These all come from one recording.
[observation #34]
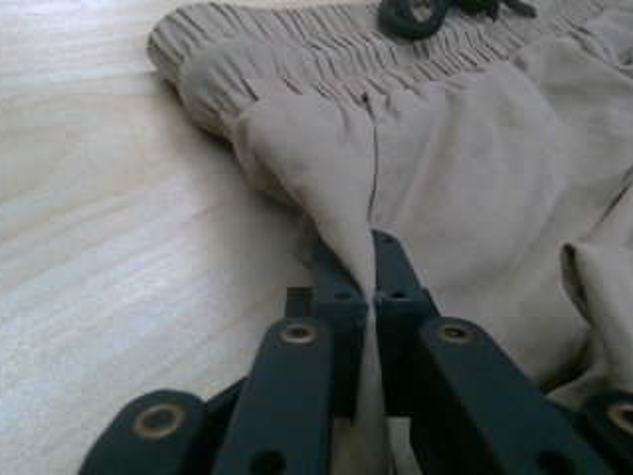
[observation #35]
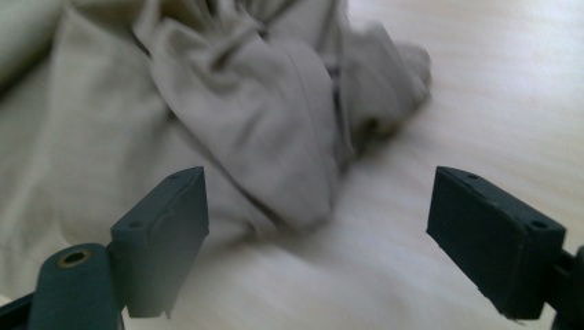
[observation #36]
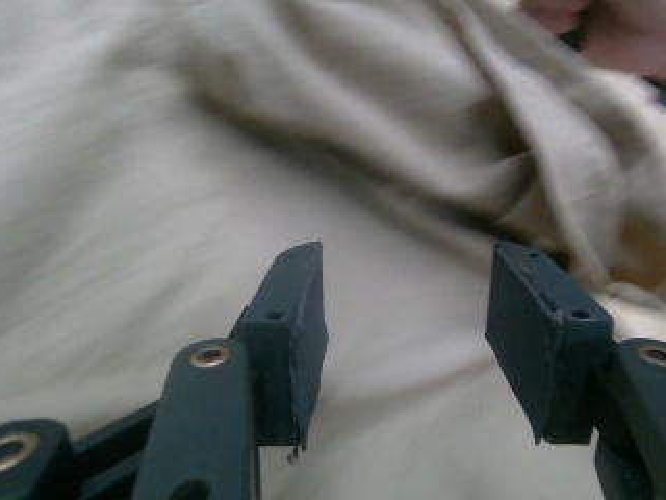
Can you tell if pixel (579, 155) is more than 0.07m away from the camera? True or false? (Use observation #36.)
True

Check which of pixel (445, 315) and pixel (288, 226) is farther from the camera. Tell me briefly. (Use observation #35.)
I think pixel (288, 226).

